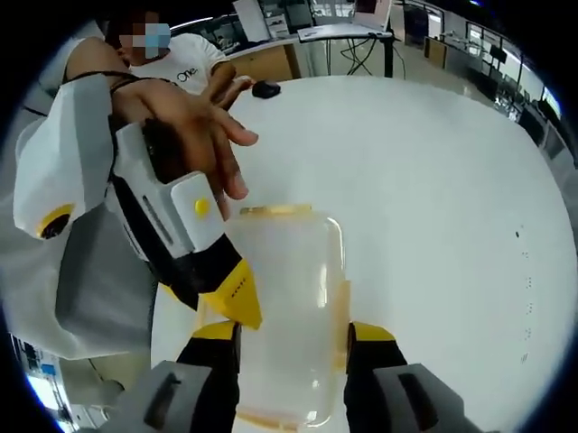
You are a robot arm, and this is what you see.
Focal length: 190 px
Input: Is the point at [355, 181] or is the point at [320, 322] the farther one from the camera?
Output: point at [355, 181]
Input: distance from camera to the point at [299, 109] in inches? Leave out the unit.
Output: 13.5
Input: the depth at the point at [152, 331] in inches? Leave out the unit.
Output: 8.3
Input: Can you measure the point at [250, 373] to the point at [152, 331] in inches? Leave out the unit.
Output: 7.0
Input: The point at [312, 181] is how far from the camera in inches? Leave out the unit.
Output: 10.0
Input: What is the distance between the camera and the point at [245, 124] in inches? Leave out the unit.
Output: 14.2
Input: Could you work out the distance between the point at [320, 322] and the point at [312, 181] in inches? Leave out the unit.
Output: 7.0
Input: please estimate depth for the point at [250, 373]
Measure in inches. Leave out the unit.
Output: 6.6
